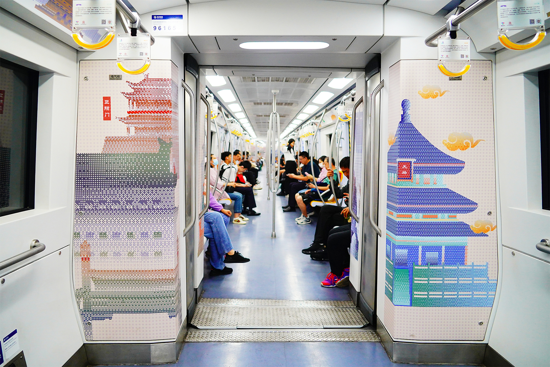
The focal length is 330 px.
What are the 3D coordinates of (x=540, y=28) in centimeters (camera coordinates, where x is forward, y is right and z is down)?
(148, 118, -69)

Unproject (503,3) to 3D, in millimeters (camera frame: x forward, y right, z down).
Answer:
(1479, 1013, -798)

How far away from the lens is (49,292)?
2102 millimetres

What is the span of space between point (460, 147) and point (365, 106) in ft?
2.86

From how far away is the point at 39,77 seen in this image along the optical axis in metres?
2.11

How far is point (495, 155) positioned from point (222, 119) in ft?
28.4

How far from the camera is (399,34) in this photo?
236cm

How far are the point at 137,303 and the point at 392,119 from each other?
7.62 ft

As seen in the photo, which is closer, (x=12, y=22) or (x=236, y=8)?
(x=12, y=22)

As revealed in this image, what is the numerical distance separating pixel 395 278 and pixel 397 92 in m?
1.37

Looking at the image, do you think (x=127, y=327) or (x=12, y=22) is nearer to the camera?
(x=12, y=22)

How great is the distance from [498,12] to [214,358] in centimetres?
273

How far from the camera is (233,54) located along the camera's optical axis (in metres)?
2.85

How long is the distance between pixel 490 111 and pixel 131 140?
2.57 meters

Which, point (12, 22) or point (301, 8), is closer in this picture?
point (12, 22)

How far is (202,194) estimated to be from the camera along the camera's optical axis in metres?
3.38

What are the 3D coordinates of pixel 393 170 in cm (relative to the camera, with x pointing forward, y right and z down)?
(248, 88, -10)

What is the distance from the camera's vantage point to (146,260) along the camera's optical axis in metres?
2.42

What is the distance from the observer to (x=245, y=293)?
3658 millimetres

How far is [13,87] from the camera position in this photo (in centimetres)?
197

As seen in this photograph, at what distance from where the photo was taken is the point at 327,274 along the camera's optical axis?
430 centimetres
